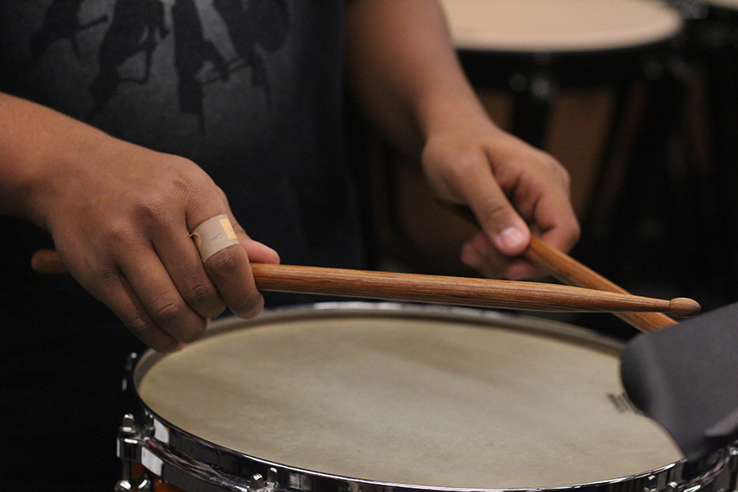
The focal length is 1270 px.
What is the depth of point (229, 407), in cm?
83.0
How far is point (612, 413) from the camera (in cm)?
86.3
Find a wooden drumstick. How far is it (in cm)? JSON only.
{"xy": [435, 289], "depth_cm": 75.2}
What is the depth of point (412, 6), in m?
1.125
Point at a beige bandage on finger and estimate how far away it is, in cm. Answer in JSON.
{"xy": [214, 236], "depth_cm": 75.3}
